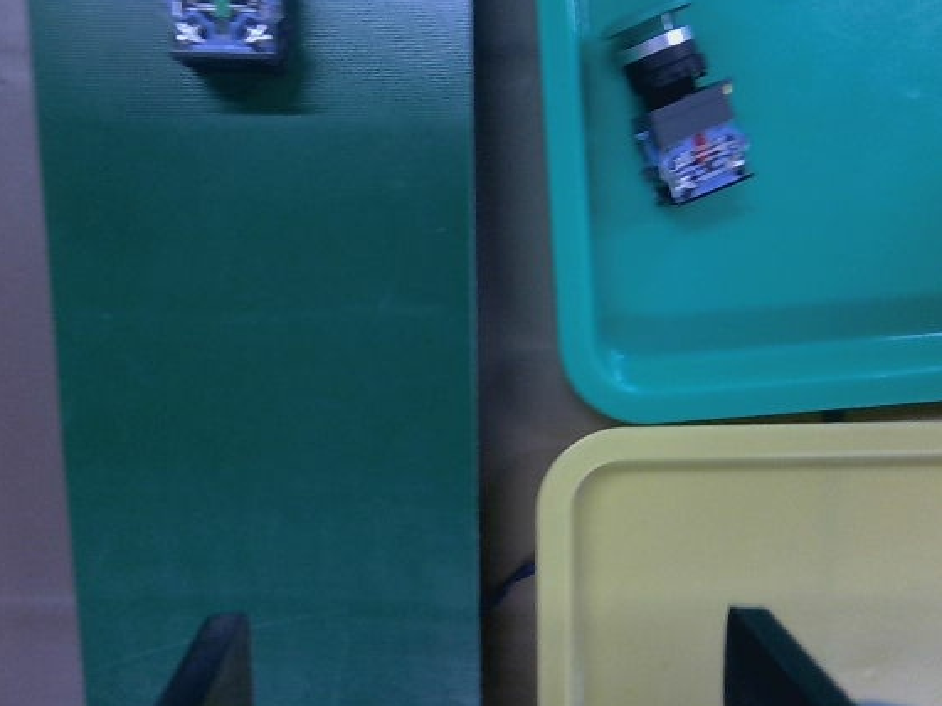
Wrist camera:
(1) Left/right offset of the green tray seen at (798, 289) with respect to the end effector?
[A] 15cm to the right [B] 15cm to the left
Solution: A
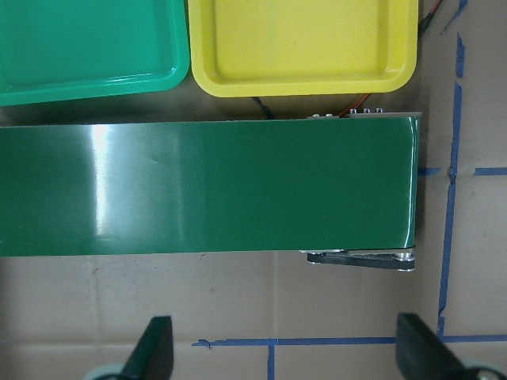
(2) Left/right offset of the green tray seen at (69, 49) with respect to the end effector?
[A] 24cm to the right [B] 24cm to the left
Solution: B
